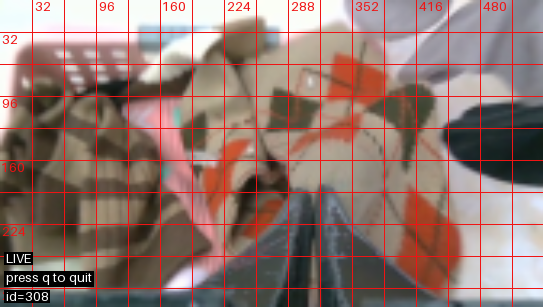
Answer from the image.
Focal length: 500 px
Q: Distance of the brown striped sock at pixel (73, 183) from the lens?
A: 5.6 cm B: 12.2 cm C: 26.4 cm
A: C: 26.4 cm
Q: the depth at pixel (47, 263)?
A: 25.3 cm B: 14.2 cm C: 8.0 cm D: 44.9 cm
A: A: 25.3 cm
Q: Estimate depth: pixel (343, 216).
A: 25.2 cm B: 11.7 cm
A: B: 11.7 cm
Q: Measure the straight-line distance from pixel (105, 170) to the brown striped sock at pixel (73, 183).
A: 2.0 cm
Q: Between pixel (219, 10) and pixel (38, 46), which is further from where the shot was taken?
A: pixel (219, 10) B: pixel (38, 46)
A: A: pixel (219, 10)
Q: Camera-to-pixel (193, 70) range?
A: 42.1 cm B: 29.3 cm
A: B: 29.3 cm
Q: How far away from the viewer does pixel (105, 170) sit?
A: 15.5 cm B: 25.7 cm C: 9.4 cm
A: B: 25.7 cm
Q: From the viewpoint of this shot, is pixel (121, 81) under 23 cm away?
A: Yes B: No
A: B: No
